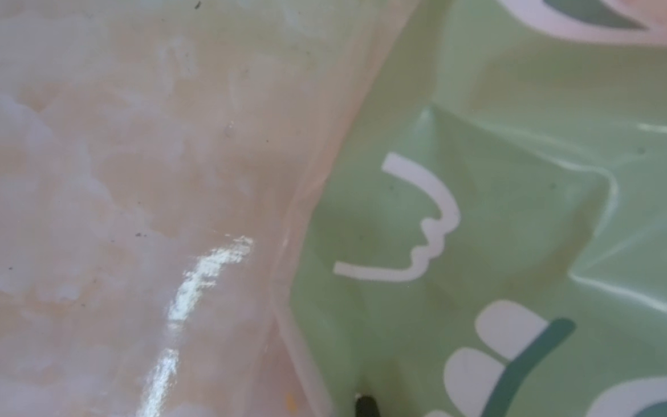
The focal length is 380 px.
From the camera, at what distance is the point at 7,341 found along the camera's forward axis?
0.414ft

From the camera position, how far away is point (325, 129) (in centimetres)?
14.0

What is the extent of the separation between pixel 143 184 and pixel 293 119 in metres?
0.054

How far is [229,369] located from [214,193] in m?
0.056

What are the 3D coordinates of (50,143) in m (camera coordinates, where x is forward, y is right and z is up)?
(0.130, -0.091, 0.020)

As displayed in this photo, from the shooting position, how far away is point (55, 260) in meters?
0.129

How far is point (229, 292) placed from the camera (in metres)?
0.134

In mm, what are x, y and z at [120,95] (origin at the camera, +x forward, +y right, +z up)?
(133, -71, 36)

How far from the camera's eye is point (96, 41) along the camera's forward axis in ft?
0.436

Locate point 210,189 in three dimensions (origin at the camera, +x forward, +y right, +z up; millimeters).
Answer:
(135, -42, 6)

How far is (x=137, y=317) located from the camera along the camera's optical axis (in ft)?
0.429

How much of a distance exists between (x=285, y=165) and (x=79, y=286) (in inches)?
2.96

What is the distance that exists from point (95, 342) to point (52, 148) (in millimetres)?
60

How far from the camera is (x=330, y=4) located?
14.3 centimetres

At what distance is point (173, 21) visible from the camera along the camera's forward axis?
136 millimetres

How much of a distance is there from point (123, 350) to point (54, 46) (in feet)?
0.315

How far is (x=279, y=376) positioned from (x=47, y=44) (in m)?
0.129

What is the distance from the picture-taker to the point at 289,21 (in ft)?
0.462
